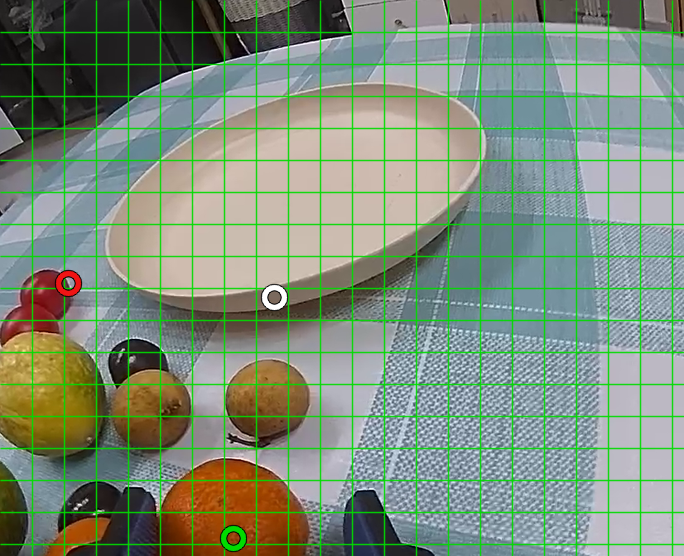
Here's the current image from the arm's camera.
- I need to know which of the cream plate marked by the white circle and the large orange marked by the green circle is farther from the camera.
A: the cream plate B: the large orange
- A
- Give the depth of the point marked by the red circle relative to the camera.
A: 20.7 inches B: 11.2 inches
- B
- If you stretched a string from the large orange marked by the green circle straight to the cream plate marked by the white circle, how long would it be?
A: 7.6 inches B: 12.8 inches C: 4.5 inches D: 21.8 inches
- C
